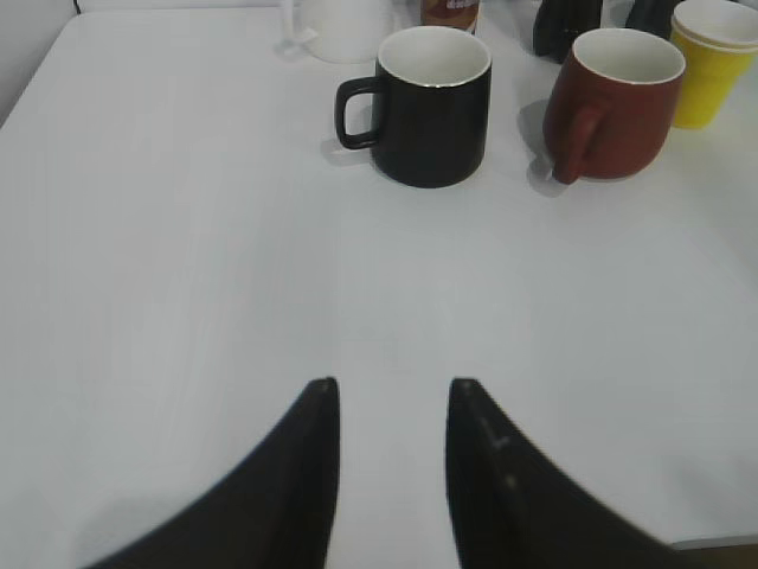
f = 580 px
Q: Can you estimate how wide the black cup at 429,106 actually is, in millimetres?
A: 108 millimetres
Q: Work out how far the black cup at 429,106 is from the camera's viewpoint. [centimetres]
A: 38.6 centimetres
